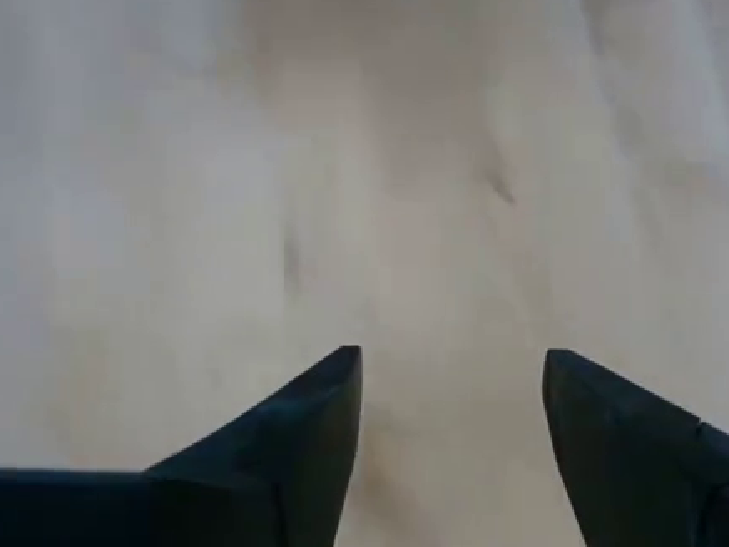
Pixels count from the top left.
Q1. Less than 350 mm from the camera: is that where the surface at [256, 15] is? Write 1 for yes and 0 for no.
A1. 1

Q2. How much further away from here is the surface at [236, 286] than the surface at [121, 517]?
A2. 184 mm

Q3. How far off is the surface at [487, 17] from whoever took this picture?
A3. 228 mm

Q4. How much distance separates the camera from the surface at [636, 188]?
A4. 213 mm

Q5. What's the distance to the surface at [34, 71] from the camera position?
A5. 241 mm

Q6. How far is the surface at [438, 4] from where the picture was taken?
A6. 231 mm

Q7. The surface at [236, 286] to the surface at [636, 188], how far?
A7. 166 mm

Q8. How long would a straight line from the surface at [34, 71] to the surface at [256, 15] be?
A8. 99 mm

